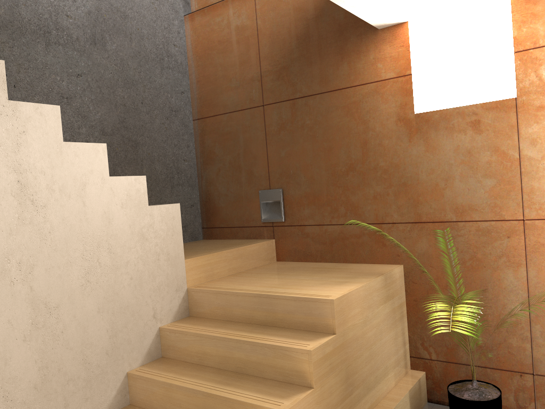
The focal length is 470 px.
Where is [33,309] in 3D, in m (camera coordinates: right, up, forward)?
(-1.11, -0.49, 2.20)

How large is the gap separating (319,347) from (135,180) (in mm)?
1380

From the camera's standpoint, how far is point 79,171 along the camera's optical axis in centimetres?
242

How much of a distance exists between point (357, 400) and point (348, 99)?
6.48ft

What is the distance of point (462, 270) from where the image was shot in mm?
2983

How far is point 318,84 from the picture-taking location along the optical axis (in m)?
3.48

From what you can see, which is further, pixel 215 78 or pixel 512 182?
pixel 215 78

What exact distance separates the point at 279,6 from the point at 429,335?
8.65ft

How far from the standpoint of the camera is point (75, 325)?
2.37 meters

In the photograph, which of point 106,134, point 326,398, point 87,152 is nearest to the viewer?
point 326,398

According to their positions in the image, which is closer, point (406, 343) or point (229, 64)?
point (406, 343)

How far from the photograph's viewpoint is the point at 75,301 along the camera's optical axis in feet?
7.79

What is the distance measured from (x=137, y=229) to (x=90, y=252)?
0.32 m

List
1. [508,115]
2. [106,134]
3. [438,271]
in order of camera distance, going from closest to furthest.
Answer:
[508,115], [438,271], [106,134]

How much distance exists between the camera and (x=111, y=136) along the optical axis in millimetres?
3535

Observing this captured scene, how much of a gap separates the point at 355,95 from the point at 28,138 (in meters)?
2.10

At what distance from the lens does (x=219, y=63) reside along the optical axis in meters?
4.02

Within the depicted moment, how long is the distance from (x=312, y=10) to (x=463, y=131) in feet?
4.69

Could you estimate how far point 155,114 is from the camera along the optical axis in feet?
12.8

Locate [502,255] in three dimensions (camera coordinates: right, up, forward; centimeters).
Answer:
(139, -31, 284)

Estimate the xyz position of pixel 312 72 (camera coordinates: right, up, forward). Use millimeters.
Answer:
(294, 982, 3503)

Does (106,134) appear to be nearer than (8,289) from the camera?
No

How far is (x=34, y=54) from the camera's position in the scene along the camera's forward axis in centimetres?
308
